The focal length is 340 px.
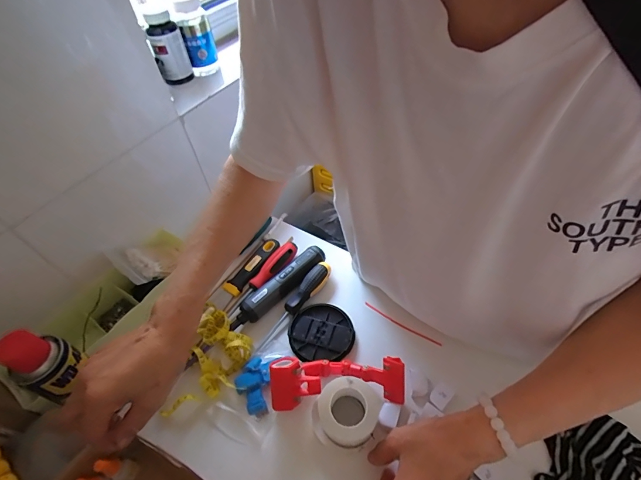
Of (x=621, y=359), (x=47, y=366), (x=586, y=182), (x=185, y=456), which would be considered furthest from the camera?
(x=185, y=456)

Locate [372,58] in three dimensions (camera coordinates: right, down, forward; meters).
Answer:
(0.034, -0.119, 0.225)

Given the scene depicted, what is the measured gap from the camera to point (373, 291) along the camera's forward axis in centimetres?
52.2

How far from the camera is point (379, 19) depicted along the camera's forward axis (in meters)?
0.20

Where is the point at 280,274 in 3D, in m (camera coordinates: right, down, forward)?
(-0.061, 0.052, 0.524)

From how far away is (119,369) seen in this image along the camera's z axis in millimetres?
293

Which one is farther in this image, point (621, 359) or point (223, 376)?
point (223, 376)

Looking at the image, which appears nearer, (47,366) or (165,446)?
(47,366)

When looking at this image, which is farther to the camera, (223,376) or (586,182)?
(223,376)

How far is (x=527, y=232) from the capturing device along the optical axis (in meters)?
0.23

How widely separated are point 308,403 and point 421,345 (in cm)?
17.5

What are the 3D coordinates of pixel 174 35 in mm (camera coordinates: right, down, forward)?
(-225, -316, 530)

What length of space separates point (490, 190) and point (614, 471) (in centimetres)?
35.1

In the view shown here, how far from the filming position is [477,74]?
6.79 inches

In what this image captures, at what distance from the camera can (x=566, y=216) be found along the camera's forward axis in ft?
0.67

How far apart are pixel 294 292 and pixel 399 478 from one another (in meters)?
0.27

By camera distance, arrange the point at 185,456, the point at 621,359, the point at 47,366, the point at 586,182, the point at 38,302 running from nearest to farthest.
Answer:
the point at 586,182
the point at 621,359
the point at 47,366
the point at 185,456
the point at 38,302

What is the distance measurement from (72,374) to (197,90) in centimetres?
47.2

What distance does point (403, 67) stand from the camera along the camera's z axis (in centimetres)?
21.2

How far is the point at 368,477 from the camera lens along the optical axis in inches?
15.02

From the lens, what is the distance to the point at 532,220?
22.3 cm

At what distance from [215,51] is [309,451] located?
2.085 ft

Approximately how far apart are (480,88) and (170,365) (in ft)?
1.05
